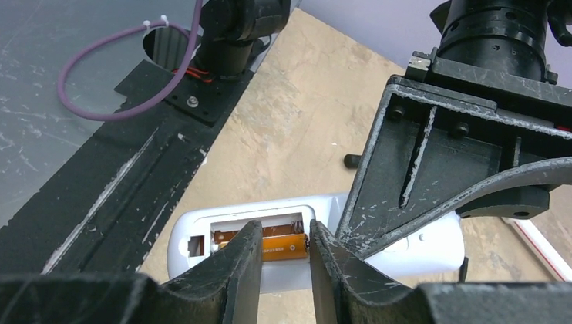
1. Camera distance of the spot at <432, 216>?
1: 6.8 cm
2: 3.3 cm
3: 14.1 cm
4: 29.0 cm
3
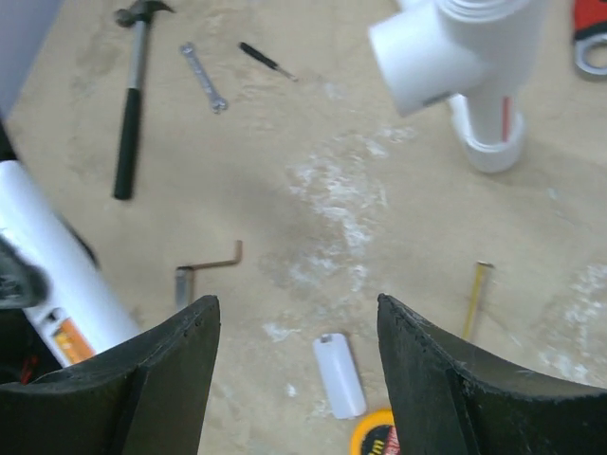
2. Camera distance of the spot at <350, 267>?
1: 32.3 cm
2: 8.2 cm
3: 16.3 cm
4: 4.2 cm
1
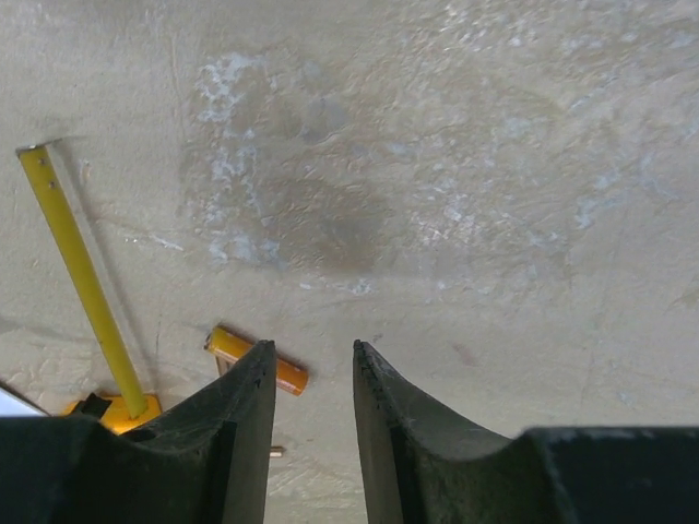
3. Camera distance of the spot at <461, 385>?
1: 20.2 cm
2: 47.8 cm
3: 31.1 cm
1
